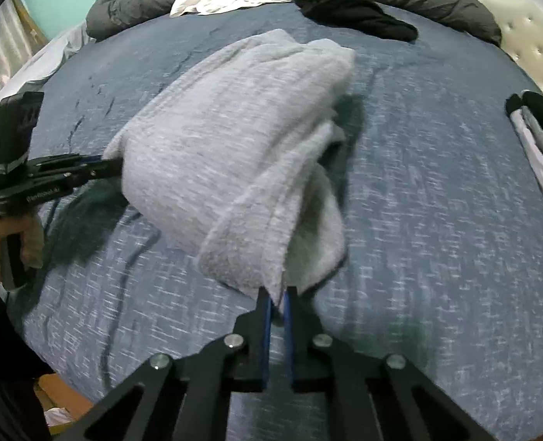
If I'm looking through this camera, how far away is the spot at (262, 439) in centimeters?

Approx. 11.2 cm

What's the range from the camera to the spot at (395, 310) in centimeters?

Approx. 14.2 cm

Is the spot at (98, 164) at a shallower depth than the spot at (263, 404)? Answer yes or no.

No

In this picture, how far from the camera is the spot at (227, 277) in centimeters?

Approx. 15.0 cm

